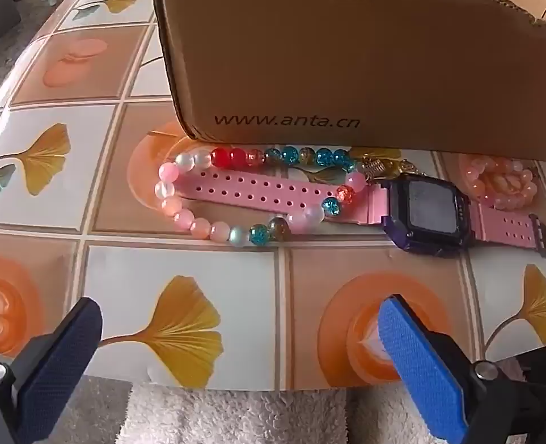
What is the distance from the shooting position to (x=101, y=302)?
5.49 inches

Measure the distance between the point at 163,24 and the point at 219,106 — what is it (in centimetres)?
5.0

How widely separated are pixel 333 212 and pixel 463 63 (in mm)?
97

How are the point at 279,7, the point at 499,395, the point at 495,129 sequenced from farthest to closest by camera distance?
the point at 495,129
the point at 279,7
the point at 499,395

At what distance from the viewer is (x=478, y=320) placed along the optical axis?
0.480ft

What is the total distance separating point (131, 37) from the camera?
8.87 inches

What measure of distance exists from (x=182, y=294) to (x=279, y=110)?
98mm

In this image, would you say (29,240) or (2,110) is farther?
(2,110)

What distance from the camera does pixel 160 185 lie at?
0.167m

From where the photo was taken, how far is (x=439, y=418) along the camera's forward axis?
0.068 metres

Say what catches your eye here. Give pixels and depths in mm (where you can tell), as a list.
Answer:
- tiled tablecloth (148, 264): 149 mm
- cardboard box (381, 60): 136 mm
- pink-strapped watch (432, 207): 166 mm
- multicoloured bead bracelet (182, 219)

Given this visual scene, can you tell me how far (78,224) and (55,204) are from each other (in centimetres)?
2.1

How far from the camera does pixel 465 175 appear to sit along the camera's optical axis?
0.184 metres

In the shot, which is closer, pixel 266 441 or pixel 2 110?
pixel 266 441

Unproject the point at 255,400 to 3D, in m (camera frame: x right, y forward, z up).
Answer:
(-0.007, 0.164, -0.093)

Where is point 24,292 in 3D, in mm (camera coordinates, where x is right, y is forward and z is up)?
(-121, 137, -36)

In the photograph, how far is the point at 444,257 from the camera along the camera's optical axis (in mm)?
161

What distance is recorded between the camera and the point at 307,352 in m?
0.138
